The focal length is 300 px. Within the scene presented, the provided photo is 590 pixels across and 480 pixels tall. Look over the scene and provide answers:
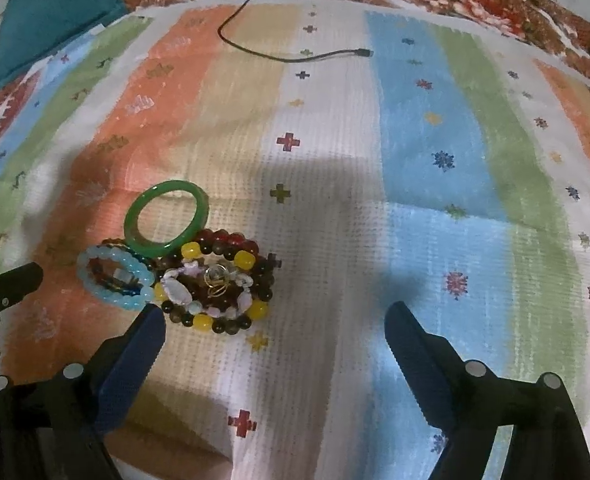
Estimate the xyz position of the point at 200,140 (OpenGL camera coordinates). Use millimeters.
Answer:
(-89, 93, -263)

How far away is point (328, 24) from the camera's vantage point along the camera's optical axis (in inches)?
14.00

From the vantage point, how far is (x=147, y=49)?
349 millimetres

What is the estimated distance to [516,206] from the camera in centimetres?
22.3

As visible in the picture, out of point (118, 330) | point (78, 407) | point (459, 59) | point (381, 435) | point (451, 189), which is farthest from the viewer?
point (459, 59)

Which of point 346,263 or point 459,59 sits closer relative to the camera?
point 346,263

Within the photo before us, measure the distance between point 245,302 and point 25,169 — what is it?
339 mm

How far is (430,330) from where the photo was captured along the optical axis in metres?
0.186

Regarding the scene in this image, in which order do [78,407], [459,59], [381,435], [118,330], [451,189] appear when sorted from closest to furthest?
[78,407] < [381,435] < [118,330] < [451,189] < [459,59]

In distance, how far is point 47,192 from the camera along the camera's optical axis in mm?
243

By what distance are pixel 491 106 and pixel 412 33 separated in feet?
0.576

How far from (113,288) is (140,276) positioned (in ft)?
0.092

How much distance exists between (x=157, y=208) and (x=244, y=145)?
0.308 feet

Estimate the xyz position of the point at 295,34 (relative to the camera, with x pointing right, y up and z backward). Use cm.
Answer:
(0.4, 27.8, -34.2)

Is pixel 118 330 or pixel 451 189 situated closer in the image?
pixel 118 330

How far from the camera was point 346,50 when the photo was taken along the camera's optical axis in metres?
0.319

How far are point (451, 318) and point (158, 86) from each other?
0.386m

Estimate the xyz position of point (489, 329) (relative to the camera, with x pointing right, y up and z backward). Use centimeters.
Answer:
(14.5, -6.8, -18.4)

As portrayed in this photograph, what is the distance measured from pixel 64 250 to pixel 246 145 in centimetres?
19.6

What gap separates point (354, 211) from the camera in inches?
8.71

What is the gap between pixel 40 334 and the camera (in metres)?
0.177

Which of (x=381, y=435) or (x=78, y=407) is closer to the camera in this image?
(x=78, y=407)

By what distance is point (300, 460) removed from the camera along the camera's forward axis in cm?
15.3
